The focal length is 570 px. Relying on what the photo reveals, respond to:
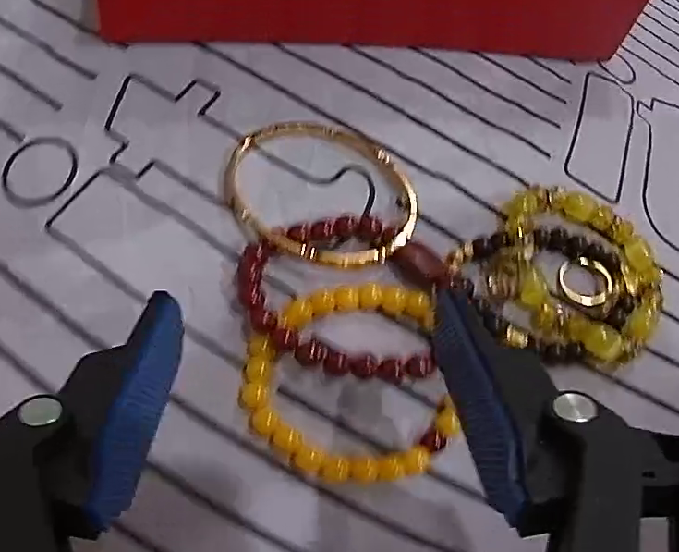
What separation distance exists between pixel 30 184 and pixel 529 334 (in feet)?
0.55

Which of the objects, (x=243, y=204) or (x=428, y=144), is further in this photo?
(x=428, y=144)

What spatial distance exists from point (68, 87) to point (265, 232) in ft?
0.30

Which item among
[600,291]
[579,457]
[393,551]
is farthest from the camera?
[600,291]

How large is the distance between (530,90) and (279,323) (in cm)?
15.4

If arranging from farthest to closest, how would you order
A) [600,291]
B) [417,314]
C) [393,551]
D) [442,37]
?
[442,37]
[600,291]
[417,314]
[393,551]

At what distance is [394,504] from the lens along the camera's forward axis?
14.7cm

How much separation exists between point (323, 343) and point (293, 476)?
0.04 m

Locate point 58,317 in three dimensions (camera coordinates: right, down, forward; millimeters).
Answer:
(-78, 15, 146)

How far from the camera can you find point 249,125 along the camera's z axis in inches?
7.41

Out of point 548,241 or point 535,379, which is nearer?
point 535,379

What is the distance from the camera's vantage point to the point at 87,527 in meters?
0.07

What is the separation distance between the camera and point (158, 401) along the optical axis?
10.1 centimetres

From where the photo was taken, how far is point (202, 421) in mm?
146

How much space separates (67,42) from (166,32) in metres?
0.04

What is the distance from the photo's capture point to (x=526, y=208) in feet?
0.63

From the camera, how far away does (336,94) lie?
0.20 m

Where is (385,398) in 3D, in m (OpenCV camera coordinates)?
(0.013, 0.035, 0.160)

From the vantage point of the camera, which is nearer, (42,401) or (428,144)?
(42,401)

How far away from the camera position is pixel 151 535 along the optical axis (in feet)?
0.43

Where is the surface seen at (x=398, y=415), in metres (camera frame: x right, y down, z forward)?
(0.017, 0.040, 0.159)

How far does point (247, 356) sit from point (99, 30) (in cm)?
13.1

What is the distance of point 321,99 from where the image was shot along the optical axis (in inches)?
7.87
